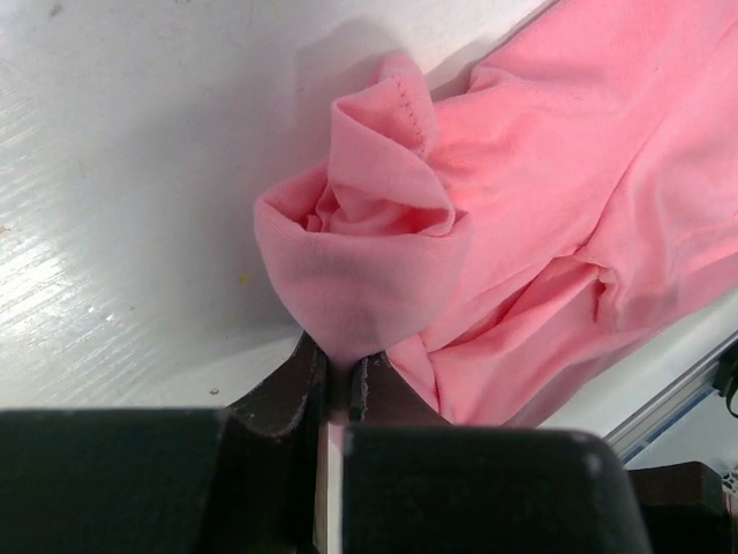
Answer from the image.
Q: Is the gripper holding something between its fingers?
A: Yes, it is.
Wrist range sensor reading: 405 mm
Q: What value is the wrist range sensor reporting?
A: The wrist range sensor is reporting 405 mm.
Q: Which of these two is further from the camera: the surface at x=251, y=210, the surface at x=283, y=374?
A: The surface at x=251, y=210
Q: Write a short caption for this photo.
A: A robot gripper pinches a piece of pink fabric over a shiny white surface.
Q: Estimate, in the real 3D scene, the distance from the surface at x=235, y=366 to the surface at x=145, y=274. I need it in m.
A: 0.045 m
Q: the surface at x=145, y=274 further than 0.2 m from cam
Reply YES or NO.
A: NO
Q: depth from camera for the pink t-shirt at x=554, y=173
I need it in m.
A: 0.157 m
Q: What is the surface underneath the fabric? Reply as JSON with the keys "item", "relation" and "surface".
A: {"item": "fabric", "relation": "on", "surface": "white tabletop"}
